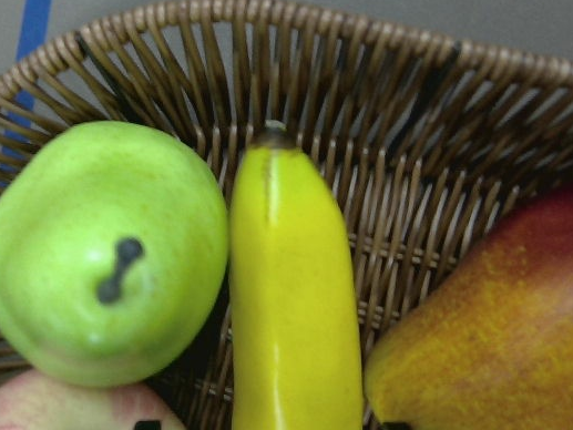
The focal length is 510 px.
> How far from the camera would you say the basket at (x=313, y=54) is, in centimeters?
I'd say 15.5cm.
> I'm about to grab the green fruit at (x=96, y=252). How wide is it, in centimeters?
Best guess: 6.8cm.
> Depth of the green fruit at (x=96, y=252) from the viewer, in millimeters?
The green fruit at (x=96, y=252) sits about 124mm away.
